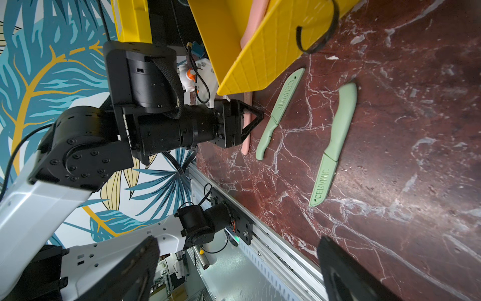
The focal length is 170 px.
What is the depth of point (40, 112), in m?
0.44
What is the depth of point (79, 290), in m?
0.27
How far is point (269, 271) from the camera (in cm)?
38.8
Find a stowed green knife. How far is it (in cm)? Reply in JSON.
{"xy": [291, 84], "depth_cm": 25.2}
